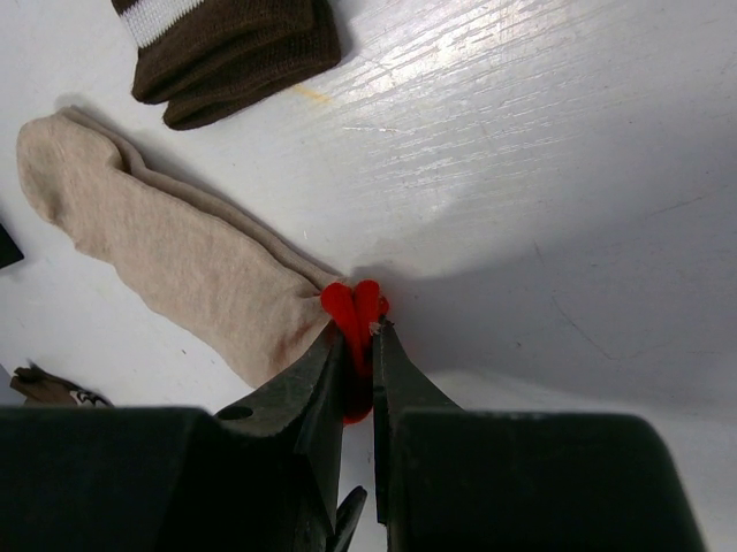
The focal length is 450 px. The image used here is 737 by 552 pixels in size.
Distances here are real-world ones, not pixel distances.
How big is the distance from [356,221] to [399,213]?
0.02 m

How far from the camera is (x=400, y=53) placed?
0.349ft

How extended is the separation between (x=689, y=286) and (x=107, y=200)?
0.681 ft

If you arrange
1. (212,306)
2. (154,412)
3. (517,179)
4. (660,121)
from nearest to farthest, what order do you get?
(154,412)
(660,121)
(517,179)
(212,306)

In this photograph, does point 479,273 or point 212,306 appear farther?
point 212,306

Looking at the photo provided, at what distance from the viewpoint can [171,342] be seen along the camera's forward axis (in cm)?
25.9

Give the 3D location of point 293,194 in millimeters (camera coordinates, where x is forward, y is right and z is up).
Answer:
(148, -28, 26)

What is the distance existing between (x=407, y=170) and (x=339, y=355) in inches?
2.04

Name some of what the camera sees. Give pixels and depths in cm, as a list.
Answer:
- beige sock (174, 270): 19.0 cm

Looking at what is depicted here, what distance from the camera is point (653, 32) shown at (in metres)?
0.08

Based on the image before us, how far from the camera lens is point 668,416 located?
11.6 cm

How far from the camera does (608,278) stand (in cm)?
10.7

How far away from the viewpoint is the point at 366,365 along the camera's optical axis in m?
0.12

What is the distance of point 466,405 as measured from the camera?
154 mm

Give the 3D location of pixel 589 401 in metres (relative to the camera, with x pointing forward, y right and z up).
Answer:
(0.127, 0.060, -0.036)

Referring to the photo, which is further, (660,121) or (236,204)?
(236,204)

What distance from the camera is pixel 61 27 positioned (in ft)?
0.56

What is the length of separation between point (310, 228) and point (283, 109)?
0.126 ft
